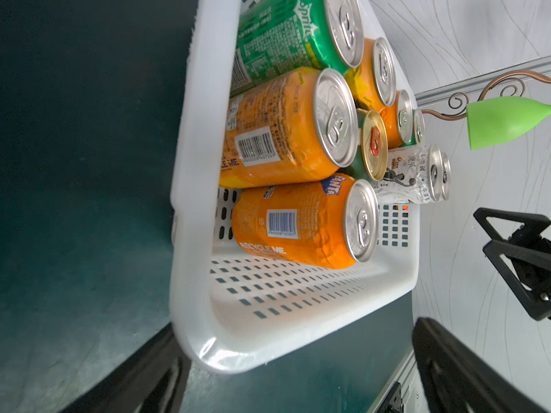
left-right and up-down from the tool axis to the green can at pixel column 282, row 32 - 0.014 m left, 0.110 m up
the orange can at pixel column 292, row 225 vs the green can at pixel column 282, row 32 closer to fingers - the orange can
